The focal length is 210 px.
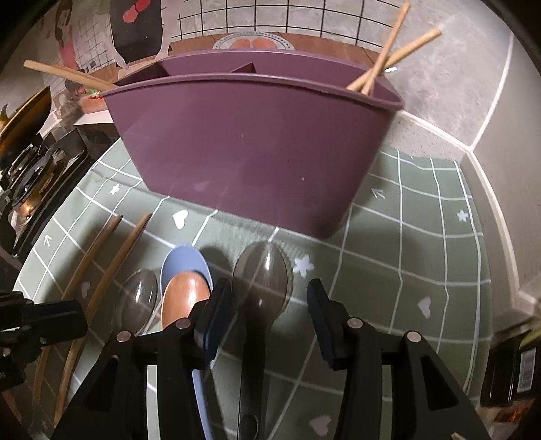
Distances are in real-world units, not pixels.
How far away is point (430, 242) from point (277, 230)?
0.136 meters

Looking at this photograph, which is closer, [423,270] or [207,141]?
[207,141]

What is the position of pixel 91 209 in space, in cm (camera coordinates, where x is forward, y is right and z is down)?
(16.0, -18.8, -2.2)

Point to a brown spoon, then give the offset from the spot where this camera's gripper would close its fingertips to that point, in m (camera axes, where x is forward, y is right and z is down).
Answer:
(184, 298), offset (-0.020, -0.050, 0.003)

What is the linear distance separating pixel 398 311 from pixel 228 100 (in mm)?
161

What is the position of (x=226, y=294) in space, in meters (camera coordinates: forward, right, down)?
(0.104, -0.022, 0.034)

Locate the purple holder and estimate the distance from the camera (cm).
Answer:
(250, 149), 9.9 cm

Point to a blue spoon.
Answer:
(184,262)

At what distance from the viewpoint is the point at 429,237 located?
0.481ft

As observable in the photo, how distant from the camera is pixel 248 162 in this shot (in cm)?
10.8

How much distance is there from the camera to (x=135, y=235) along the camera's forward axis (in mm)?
145

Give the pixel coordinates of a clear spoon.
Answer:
(263, 278)

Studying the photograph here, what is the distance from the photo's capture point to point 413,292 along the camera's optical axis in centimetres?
12.2

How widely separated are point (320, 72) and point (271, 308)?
161mm

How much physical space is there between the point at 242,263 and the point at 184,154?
80 millimetres

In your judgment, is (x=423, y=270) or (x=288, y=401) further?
(x=423, y=270)

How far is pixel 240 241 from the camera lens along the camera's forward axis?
5.68 inches

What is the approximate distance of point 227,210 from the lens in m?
0.154

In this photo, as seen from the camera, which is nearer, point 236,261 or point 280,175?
point 280,175

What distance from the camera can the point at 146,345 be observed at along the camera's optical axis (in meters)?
0.062

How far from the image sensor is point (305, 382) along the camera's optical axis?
0.315ft
